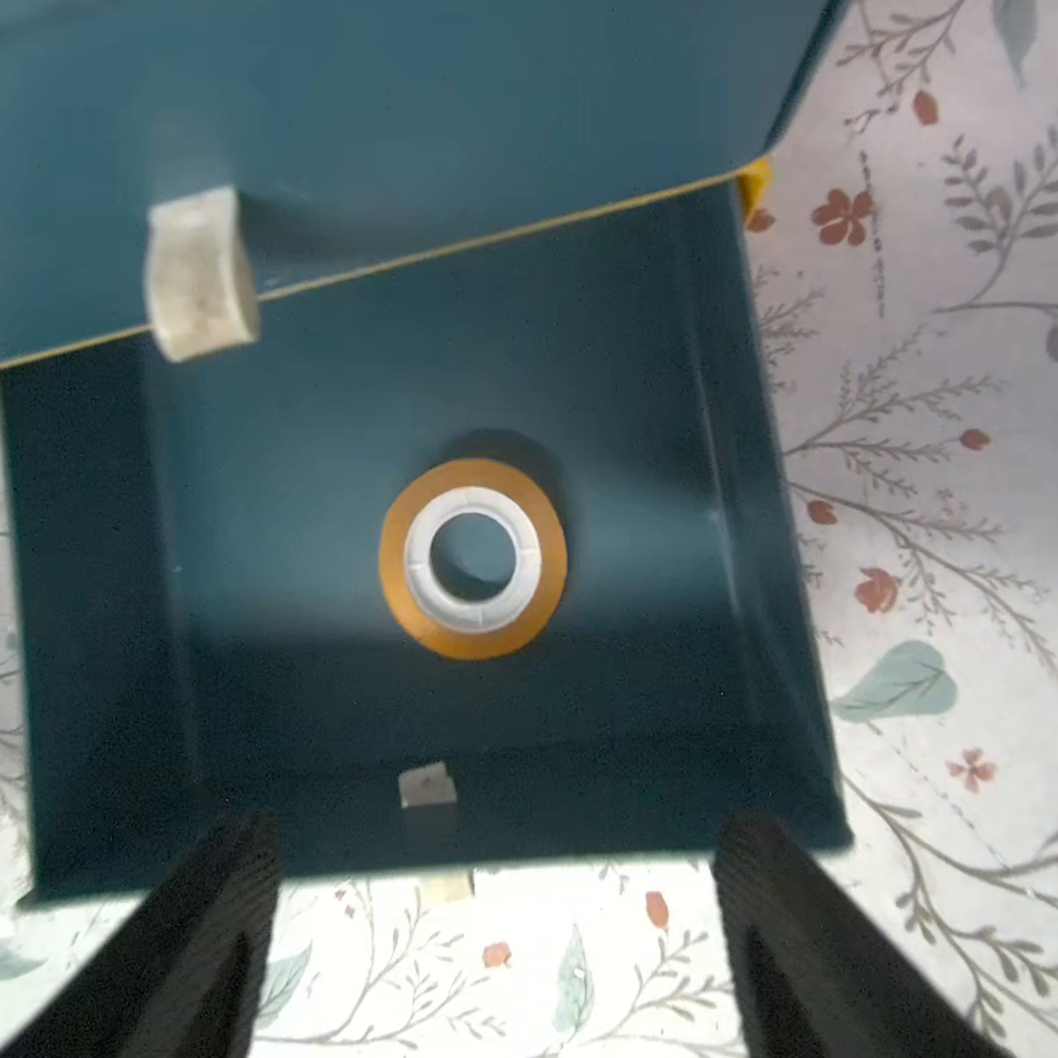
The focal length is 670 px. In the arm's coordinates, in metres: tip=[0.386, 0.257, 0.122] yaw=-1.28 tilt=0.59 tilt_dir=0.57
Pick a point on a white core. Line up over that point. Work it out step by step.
White core: pixel (421, 561)
Where the gripper would land: (562, 693)
Gap right in the image ≈ -0.042 m
Gap up in the image ≈ 0.037 m
Image right, in the arm's axes = (cos(yaw), sin(yaw)) = (cos(-1.28), sin(-1.28)) = (0.287, -0.958)
Image up, in the arm's axes = (-sin(yaw), cos(yaw)) = (0.958, 0.287)
Move = gap right × image right + gap up × image up = -0.042 × (0.287, -0.958) + 0.037 × (0.958, 0.287) = (0.023, 0.051) m
Goal = tip + move = (0.386, 0.257) + (0.023, 0.051) = (0.409, 0.308) m
Length of the move = √(0.023² + 0.051²) = 0.056 m
Already lined up (within 0.02 m)? 0.056 ≥ 0.02, so no
